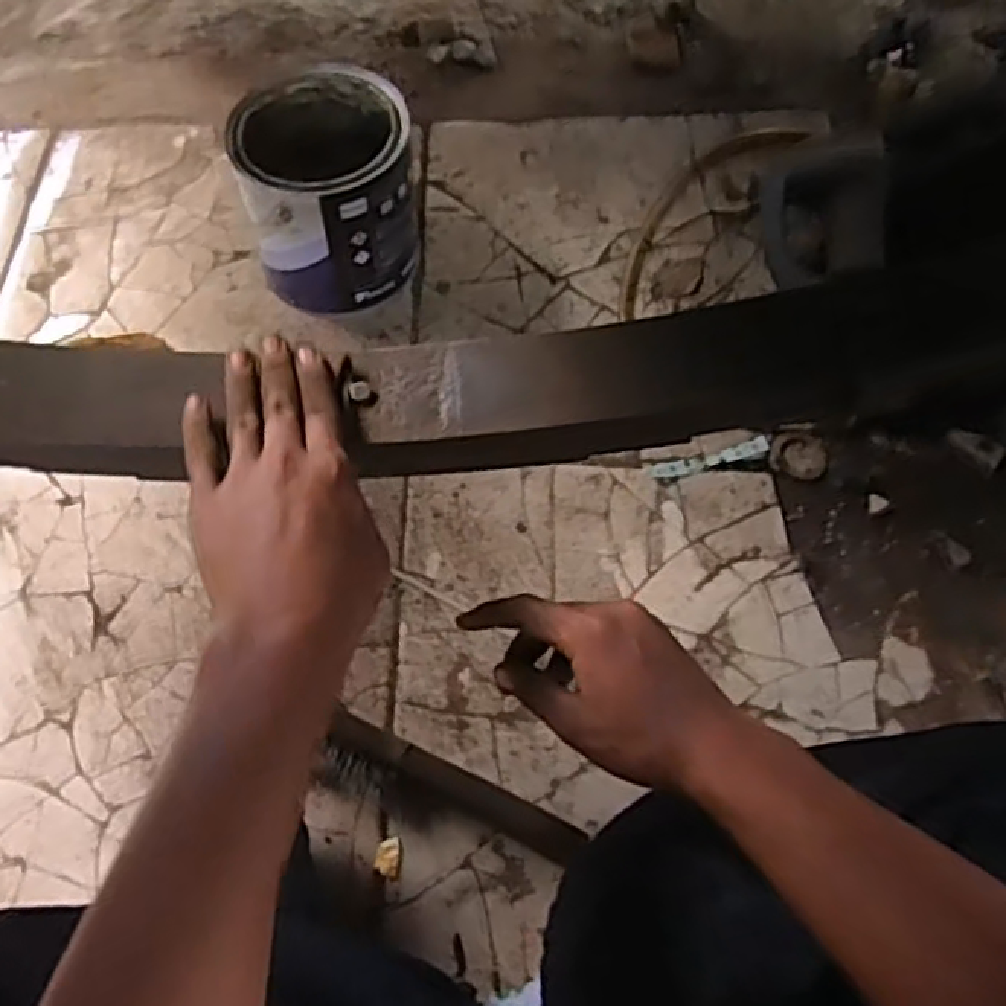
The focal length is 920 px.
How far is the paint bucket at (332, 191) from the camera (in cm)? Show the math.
Edge pixels: (328, 64), (328, 319)
True size ≈ 22.8 cm
Size in the image = 319 - 64 = 255 px
Distance = focal length · true size / size in the image = 920 · 22.8 / 255 = 82.3 cm
